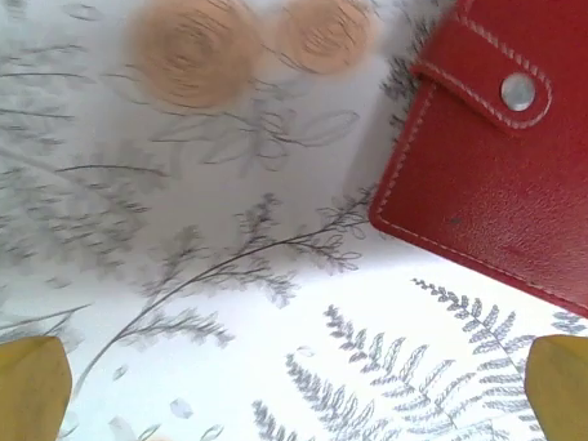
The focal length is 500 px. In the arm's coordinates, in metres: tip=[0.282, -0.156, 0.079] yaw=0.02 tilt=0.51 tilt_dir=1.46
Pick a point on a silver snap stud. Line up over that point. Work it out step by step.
Silver snap stud: pixel (517, 90)
Spot straight below the gripper: (299, 291)
Error right in the picture ≈ 0.063 m
Error up in the picture ≈ 0.060 m
Picture right, in the arm's axes = (cos(yaw), sin(yaw)) = (cos(0.02), sin(0.02)) = (1.000, 0.020)
Picture up, in the arm's axes = (-sin(yaw), cos(yaw)) = (-0.020, 1.000)
Move = error right × picture right + error up × picture up = 0.063 × (1.000, 0.020) + 0.060 × (-0.020, 1.000) = (0.062, 0.061) m
Goal = tip + move = (0.282, -0.156) + (0.062, 0.061) = (0.344, -0.095) m
Length of the move = √(0.062² + 0.061²) = 0.087 m
Lined up to begin with (within 0.02 m)? 0.087 ≥ 0.02, so no
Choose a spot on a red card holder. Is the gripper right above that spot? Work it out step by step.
Red card holder: pixel (561, 71)
Spot straight below the gripper: (299, 291)
Error right in the picture ≈ 0.077 m
Error up in the picture ≈ 0.065 m
Picture right, in the arm's axes = (cos(yaw), sin(yaw)) = (cos(0.02), sin(0.02)) = (1.000, 0.020)
Picture up, in the arm's axes = (-sin(yaw), cos(yaw)) = (-0.020, 1.000)
Move = error right × picture right + error up × picture up = 0.077 × (1.000, 0.020) + 0.065 × (-0.020, 1.000) = (0.076, 0.067) m
Goal = tip + move = (0.282, -0.156) + (0.076, 0.067) = (0.358, -0.089) m
Length of the move = √(0.076² + 0.067²) = 0.101 m
Lined up (within 0.02 m)? 0.101 ≥ 0.02, so no
